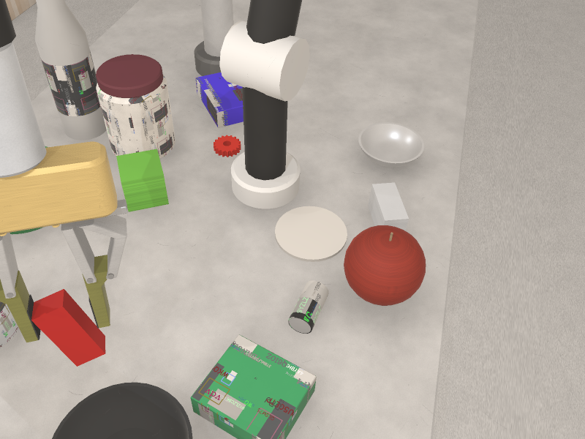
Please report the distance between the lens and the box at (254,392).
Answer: 49.3 cm
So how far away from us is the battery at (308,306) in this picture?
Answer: 56.2 cm
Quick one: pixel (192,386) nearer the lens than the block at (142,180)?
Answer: yep
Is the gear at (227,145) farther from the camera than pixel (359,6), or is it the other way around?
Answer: pixel (359,6)
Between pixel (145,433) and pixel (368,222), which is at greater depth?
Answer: pixel (368,222)
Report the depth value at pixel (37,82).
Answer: 213.9 cm
